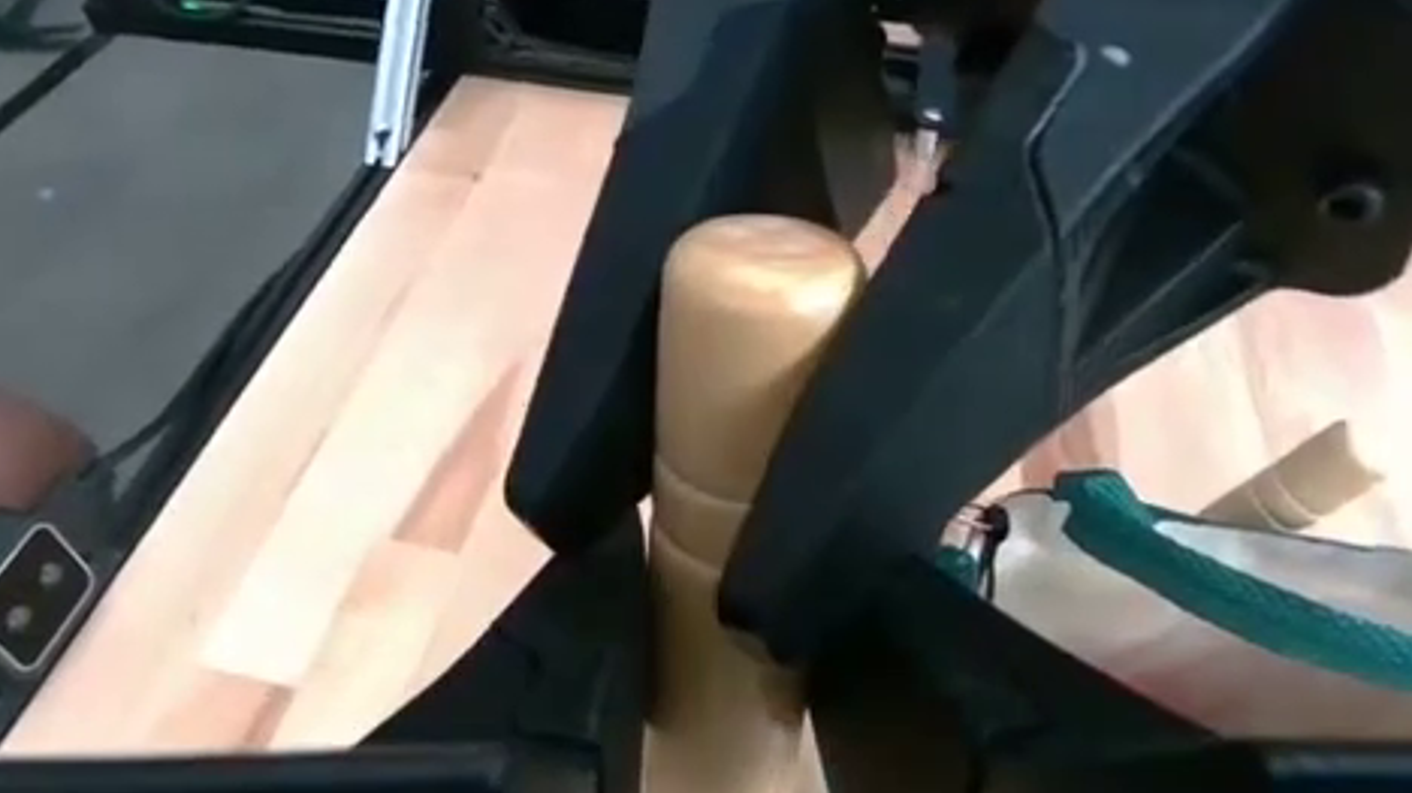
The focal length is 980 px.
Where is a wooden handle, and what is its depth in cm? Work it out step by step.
Location: (1329, 471)
Endpoints: (1279, 459), (1317, 521)
Span in pixels = √((1317 − 1279)² + (521 − 459)²) = 73 px
Actual span ≈ 1.7 cm
Distance from the camera = focal length × actual span / span in pixels = 980 × 1.7 / 73 = 22.8 cm
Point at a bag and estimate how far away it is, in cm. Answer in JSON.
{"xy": [1295, 637], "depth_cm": 18.2}
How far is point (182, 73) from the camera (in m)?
2.228
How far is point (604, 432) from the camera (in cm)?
8.3
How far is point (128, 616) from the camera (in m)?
0.385
